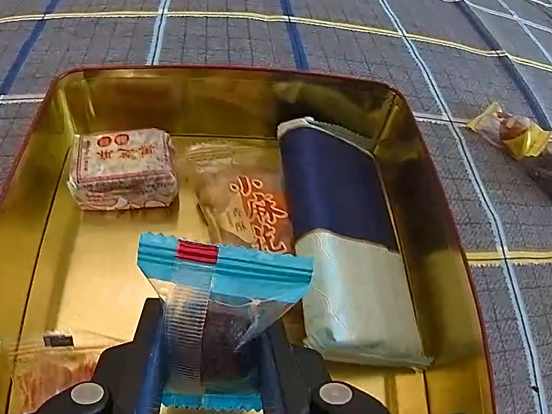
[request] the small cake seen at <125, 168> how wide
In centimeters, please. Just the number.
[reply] 4.8
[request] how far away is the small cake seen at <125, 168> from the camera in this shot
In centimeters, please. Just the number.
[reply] 19.4
